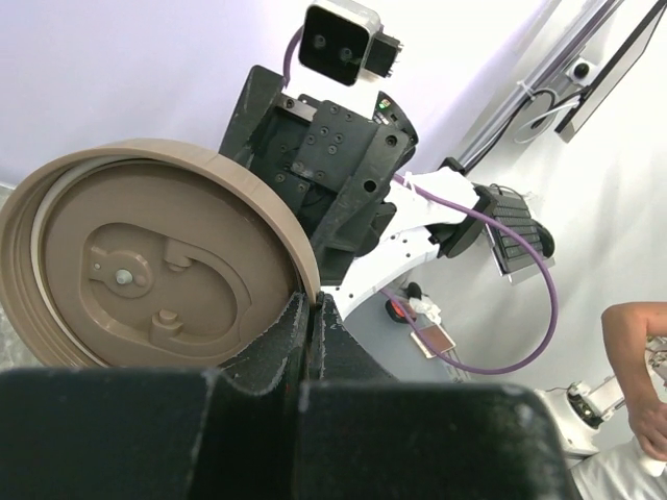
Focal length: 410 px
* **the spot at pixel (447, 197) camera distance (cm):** 49.4
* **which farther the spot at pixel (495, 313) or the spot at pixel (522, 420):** spot at pixel (495, 313)
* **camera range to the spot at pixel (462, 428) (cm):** 3.2
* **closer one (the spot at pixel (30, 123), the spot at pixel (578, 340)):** spot at pixel (30, 123)
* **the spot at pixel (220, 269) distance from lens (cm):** 14.4
